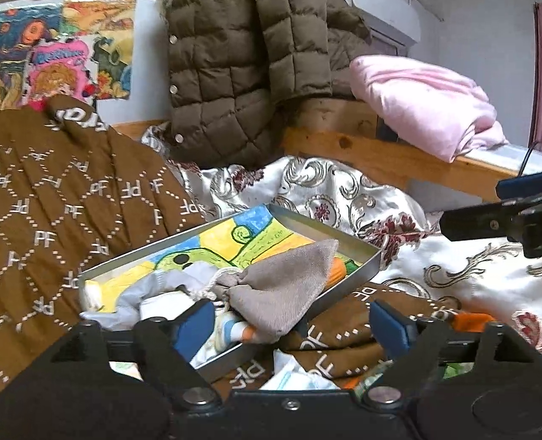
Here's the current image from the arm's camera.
**Question:** camera to the point at [404, 19] distance pls
(in millimeters) Answer in JSON.
**Answer:** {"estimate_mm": 1499}

**Question:** Judging from the image, how far is the brown patterned cloth at [35, 207] from the point at [158, 126] in millimeters? Answer in JSON.
**Answer:** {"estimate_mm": 586}

**Question:** From this vantage point, how far off is the wooden bed rail at [377, 150] in millimeters? Answer in JSON.
**Answer:** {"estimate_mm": 537}

**Question:** Say how far the point at [351, 335] is from the point at [424, 138]. (in millimeters) Answer in JSON.
**Answer:** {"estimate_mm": 338}

